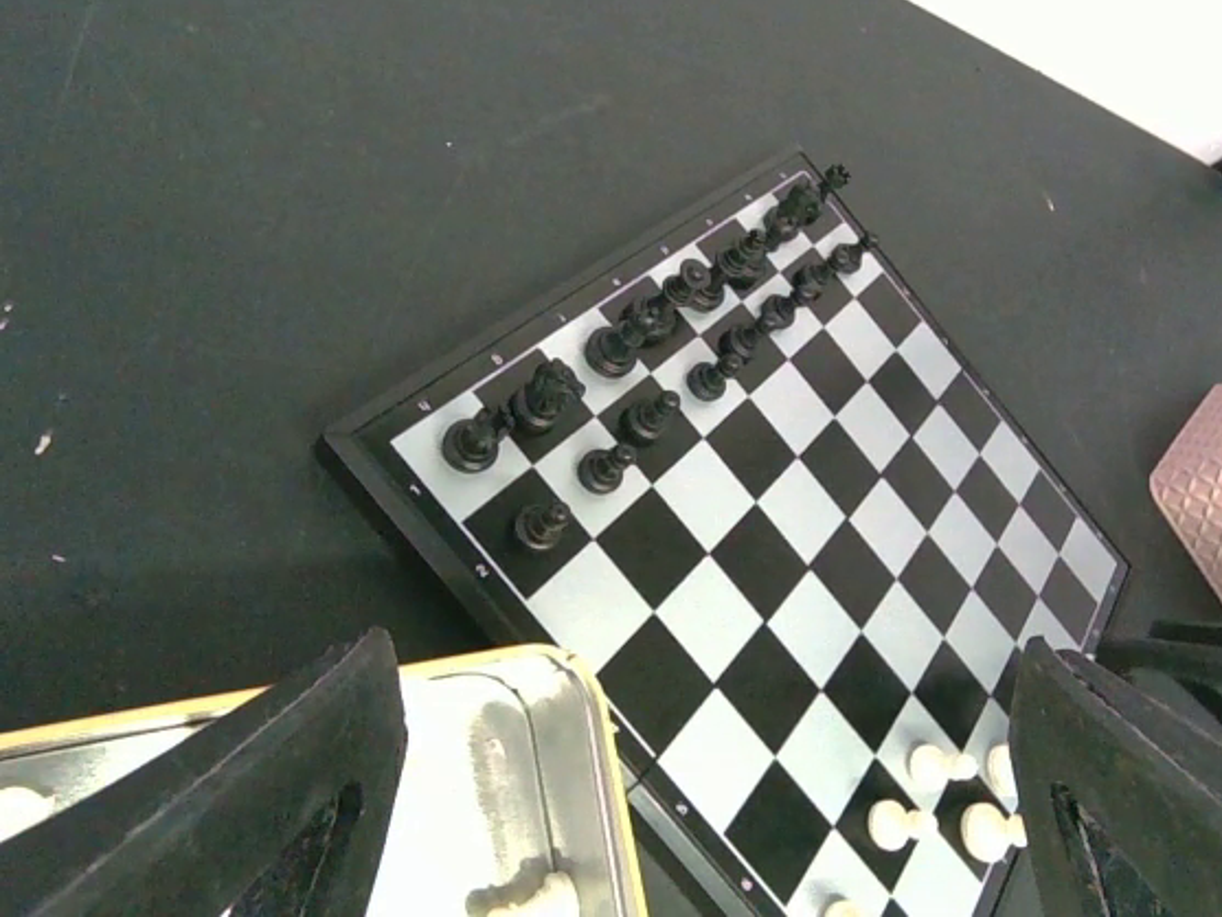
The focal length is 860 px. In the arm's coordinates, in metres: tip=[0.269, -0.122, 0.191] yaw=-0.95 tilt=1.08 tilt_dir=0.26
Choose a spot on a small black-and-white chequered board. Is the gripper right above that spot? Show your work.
Small black-and-white chequered board: pixel (801, 597)
Spot straight below the gripper: (340, 798)
Gap right in the image ≈ 0.147 m
Gap up in the image ≈ 0.077 m
Image right, in the arm's axes = (cos(yaw), sin(yaw)) = (cos(-0.95), sin(-0.95)) = (0.582, -0.813)
Image up, in the arm's axes = (-sin(yaw), cos(yaw)) = (0.813, 0.582)
Move = gap right * image right + gap up * image up = 0.147 * (0.582, -0.813) + 0.077 * (0.813, 0.582) = (0.148, -0.075) m
New position = tip + move = (0.269, -0.122) + (0.148, -0.075) = (0.417, -0.197) m
Distance to move = sqrt(0.148^2 + (-0.075)^2) = 0.166 m
Lined up (within 0.02 m)? 0.166 >= 0.02, so no
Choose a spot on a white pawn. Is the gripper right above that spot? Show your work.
White pawn: pixel (992, 830)
Spot straight below the gripper: (340, 798)
Gap right in the image ≈ 0.224 m
Gap up in the image ≈ 0.000 m
Image right, in the arm's axes = (cos(yaw), sin(yaw)) = (cos(-0.95), sin(-0.95)) = (0.582, -0.813)
Image up, in the arm's axes = (-sin(yaw), cos(yaw)) = (0.813, 0.582)
Move = gap right * image right + gap up * image up = 0.224 * (0.582, -0.813) + 0.000 * (0.813, 0.582) = (0.130, -0.182) m
New position = tip + move = (0.269, -0.122) + (0.130, -0.182) = (0.399, -0.304) m
Distance to move = sqrt(0.130^2 + (-0.182)^2) = 0.224 m
Lined up (within 0.02 m)? 0.224 >= 0.02, so no
